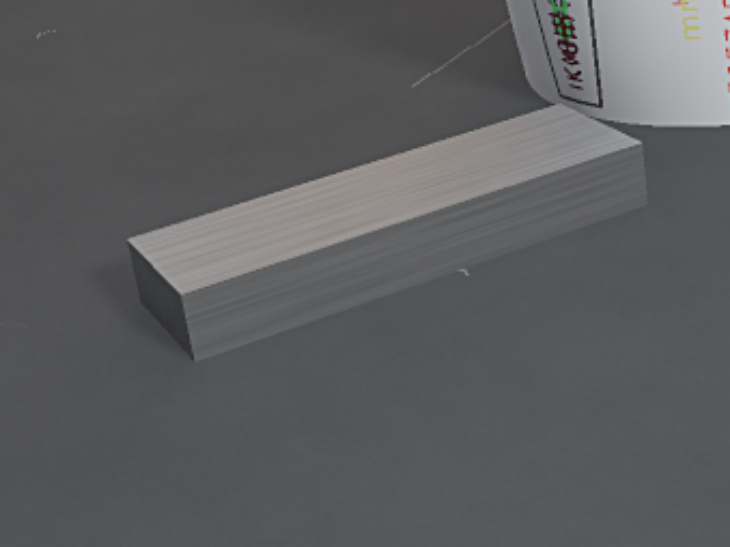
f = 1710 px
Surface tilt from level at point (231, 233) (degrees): 0°
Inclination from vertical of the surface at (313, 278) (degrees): 0°
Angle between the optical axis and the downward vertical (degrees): 65°
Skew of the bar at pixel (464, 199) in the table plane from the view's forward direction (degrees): 69°
